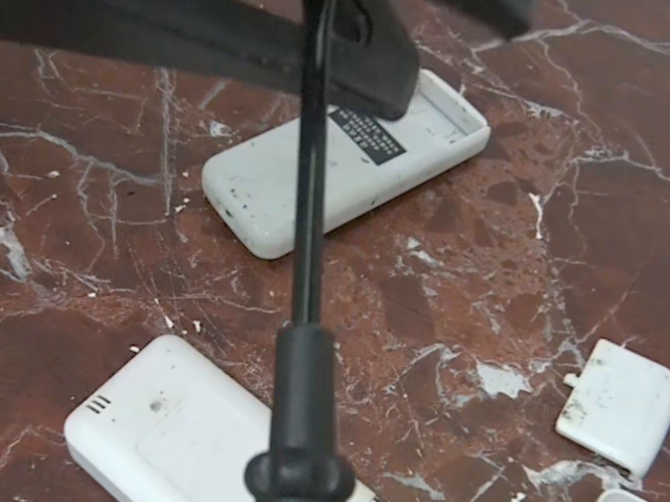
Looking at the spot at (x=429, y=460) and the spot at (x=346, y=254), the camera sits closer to the spot at (x=429, y=460).
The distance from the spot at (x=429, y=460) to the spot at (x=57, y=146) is 0.21 m.
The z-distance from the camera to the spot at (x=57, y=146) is 0.32 m.
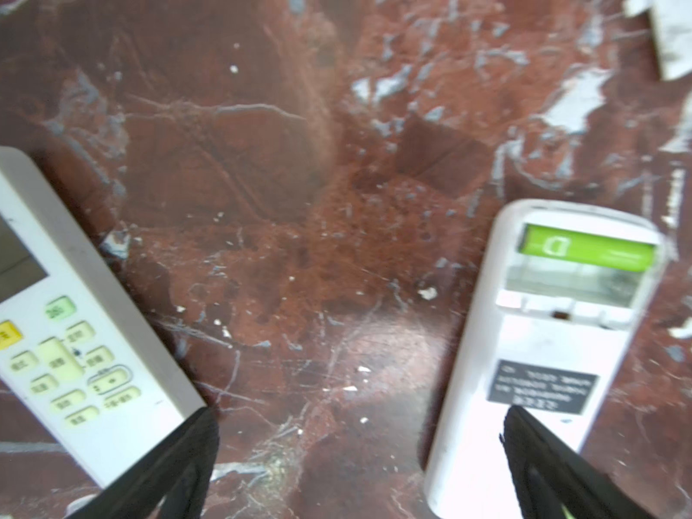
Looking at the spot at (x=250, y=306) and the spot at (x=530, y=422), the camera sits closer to the spot at (x=530, y=422).
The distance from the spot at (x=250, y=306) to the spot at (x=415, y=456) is 0.10 m.
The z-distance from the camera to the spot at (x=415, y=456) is 0.14 m.
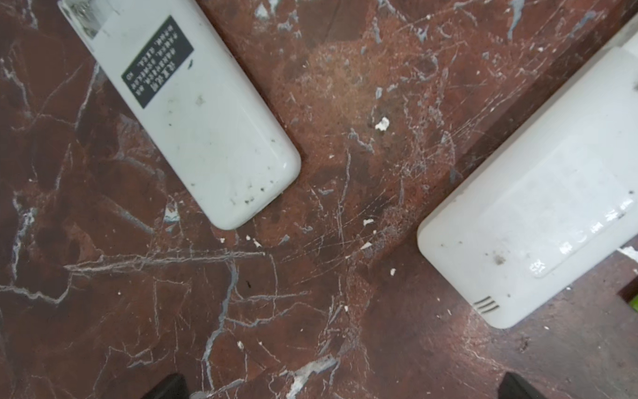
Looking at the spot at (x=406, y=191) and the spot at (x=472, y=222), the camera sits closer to the spot at (x=472, y=222).
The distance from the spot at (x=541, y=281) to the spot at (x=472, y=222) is 0.03 m.
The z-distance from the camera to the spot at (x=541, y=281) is 0.12 m.
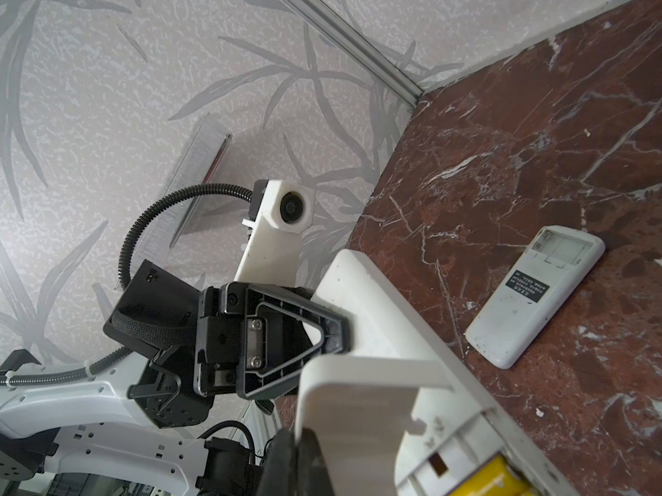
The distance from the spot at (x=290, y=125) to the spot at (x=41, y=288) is 0.63 m.
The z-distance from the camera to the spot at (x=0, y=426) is 0.28 m.
